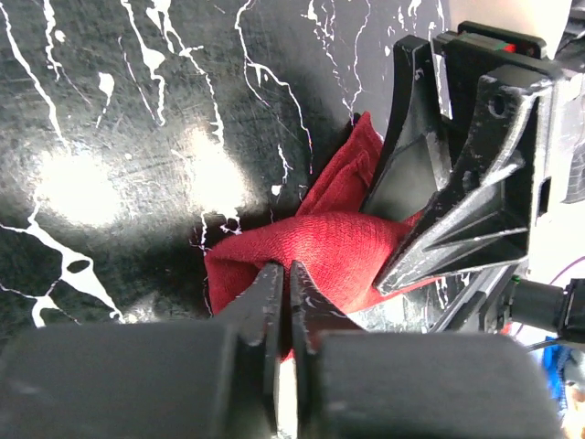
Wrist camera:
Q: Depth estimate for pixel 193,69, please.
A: About 14.8 cm
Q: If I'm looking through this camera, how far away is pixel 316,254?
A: About 15.3 cm
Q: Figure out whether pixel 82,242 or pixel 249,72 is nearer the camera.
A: Pixel 82,242
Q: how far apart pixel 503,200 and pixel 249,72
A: About 13.6 cm
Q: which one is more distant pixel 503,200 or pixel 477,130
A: Pixel 503,200
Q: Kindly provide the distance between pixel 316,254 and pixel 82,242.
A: About 9.0 cm
